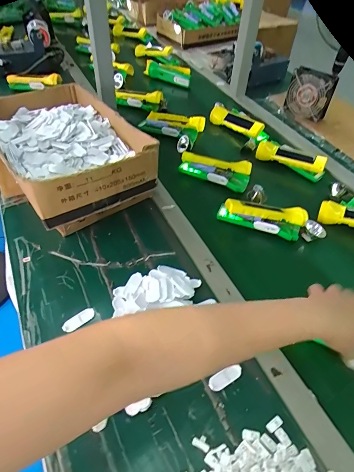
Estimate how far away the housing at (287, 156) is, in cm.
81.6
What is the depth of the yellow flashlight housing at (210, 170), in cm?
79.1
